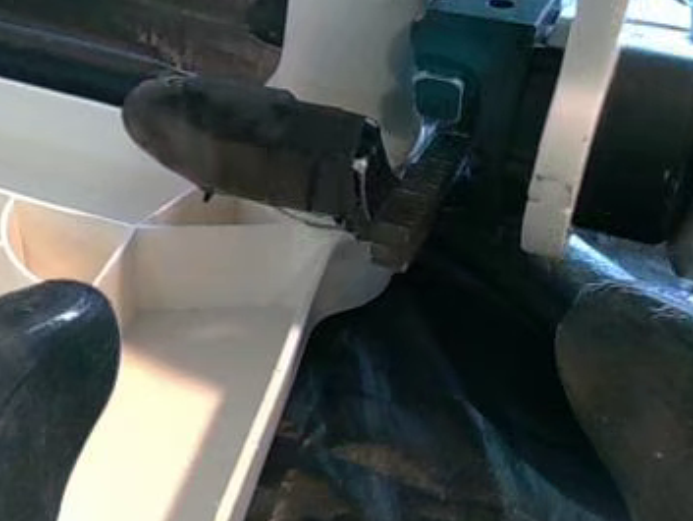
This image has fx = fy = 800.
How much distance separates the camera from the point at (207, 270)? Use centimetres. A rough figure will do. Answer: ~20 centimetres.
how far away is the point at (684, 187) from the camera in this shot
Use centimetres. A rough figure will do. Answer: ~17 centimetres.
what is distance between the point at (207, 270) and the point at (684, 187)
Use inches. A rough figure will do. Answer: ~4 inches.
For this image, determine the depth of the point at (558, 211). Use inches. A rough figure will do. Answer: ~7 inches.
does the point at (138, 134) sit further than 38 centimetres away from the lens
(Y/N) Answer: N.
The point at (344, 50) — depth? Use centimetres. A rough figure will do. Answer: ~19 centimetres.
